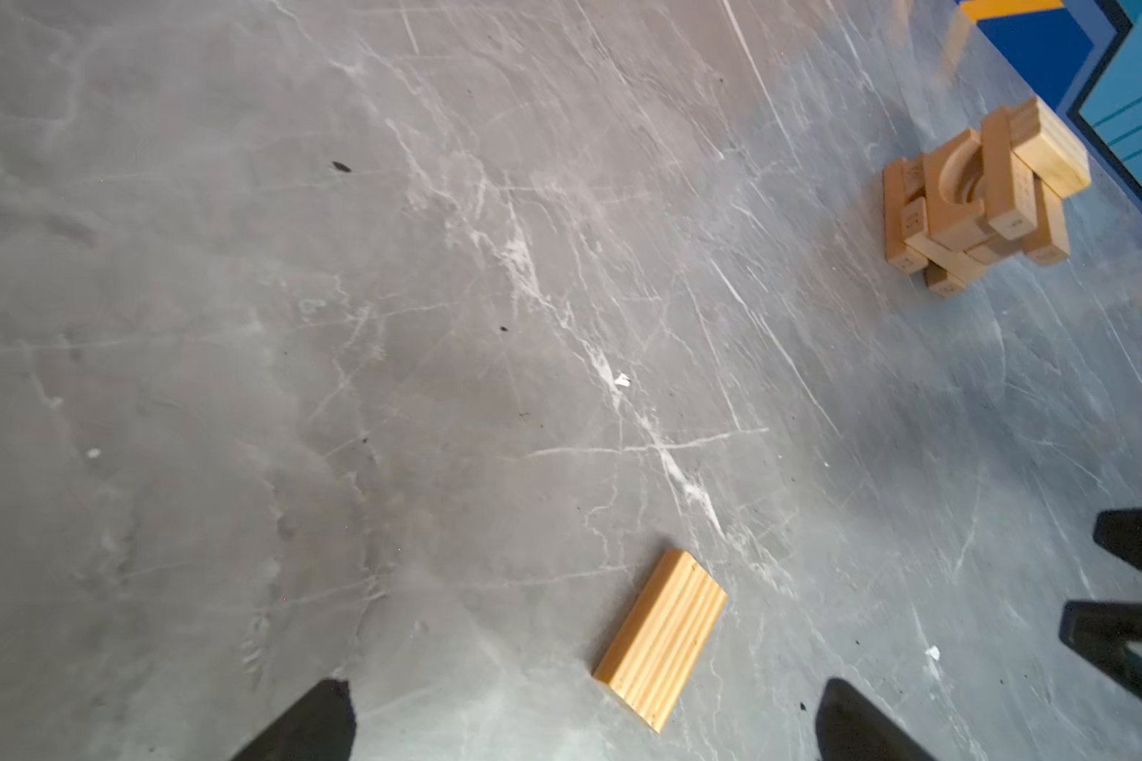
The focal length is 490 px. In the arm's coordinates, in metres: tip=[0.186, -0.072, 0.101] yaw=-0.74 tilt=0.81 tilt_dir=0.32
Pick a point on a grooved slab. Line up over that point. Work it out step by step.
Grooved slab: pixel (653, 653)
Where the gripper would land: (462, 634)
Error right in the picture ~ 0.072 m
Error up in the picture ~ -0.010 m
Picture right, in the arm's axes = (cos(yaw), sin(yaw)) = (cos(-0.74), sin(-0.74)) = (0.738, -0.674)
Picture up, in the arm's axes = (-sin(yaw), cos(yaw)) = (0.674, 0.738)
Move = error right * picture right + error up * picture up = 0.072 * (0.738, -0.674) + (-0.010) * (0.674, 0.738) = (0.046, -0.056) m
Target = tip + move = (0.186, -0.072) + (0.046, -0.056) = (0.232, -0.128) m
Distance to move = sqrt(0.046**2 + (-0.056)**2) = 0.072 m
Lined up to begin with (within 0.02 m)? 0.072 >= 0.02, so no
